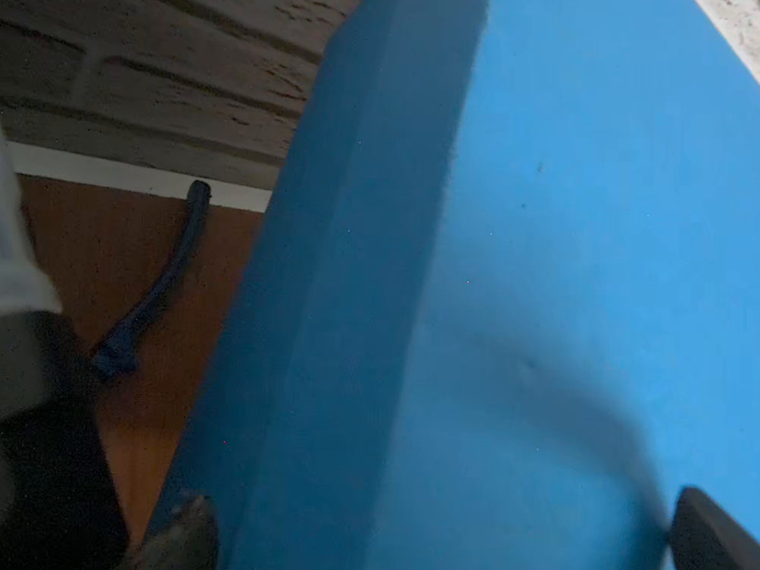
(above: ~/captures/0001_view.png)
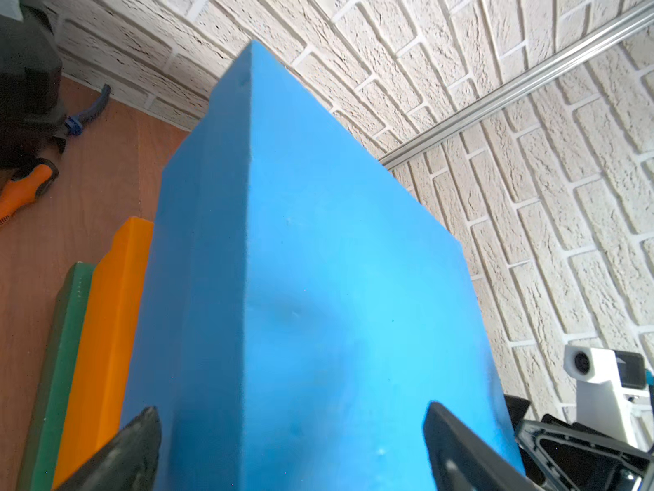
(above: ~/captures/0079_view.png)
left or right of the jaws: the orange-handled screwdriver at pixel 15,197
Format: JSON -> {"value": "left"}
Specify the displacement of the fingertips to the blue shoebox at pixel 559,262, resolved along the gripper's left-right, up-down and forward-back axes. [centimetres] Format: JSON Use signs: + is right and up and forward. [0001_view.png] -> {"right_cm": 2.0, "up_cm": 3.8, "forward_cm": 1.7}
